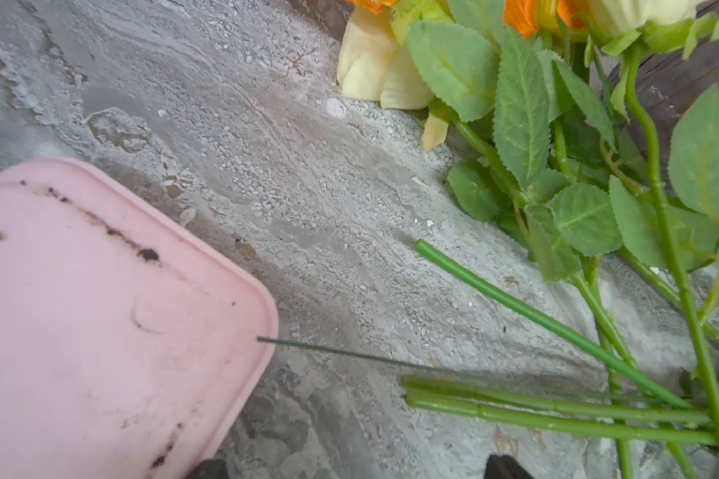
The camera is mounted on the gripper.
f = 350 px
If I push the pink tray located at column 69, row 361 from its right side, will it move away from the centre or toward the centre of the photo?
Away from the centre.
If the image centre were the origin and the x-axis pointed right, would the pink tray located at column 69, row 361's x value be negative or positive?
Negative.
